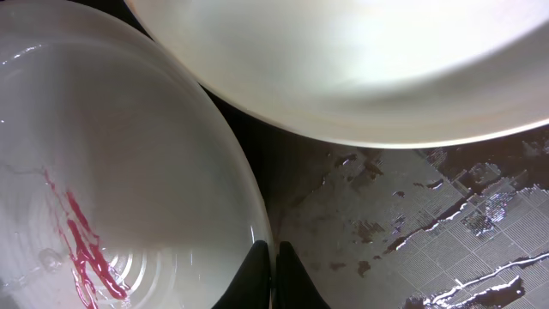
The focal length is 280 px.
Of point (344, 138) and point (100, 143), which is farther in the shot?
point (100, 143)

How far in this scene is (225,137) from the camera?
4.23 inches

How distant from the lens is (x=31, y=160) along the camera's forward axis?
0.426 ft

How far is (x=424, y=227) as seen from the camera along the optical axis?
10.3 centimetres

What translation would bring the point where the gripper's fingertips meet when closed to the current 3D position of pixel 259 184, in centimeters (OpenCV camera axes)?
(-0.5, -2.2, 1.9)

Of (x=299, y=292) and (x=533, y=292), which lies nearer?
(x=299, y=292)

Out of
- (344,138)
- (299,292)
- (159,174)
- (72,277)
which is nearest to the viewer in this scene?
(299,292)

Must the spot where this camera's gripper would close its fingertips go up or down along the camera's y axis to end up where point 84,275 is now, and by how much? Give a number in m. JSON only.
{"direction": "down", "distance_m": 0.025}

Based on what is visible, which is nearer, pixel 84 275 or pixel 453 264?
pixel 453 264

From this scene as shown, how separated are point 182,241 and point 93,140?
59mm

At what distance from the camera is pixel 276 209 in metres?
0.114

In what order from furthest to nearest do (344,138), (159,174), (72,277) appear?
(72,277) → (159,174) → (344,138)

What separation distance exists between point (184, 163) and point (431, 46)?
97 mm

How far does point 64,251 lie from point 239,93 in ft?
0.385

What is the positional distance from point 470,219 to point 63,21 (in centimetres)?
17.3

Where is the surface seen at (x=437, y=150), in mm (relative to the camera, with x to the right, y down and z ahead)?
(58, -1, 96)

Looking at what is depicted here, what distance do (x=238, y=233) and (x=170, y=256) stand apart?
0.113ft

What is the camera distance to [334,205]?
0.108 meters

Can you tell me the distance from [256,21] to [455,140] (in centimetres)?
7.7

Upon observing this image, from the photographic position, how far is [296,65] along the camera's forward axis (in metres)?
0.098

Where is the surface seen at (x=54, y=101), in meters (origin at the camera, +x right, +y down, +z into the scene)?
(-0.096, -0.023, 0.121)

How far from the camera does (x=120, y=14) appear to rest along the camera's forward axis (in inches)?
4.29

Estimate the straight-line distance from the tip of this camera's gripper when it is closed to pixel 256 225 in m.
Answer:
0.017

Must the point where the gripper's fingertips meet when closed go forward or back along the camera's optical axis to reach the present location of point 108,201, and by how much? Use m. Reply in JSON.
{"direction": "forward", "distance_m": 0.029}

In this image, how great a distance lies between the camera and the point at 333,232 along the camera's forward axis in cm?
11.1

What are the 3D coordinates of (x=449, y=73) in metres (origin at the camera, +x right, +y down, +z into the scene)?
(0.057, -0.026, 0.088)

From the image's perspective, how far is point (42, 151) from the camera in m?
0.128
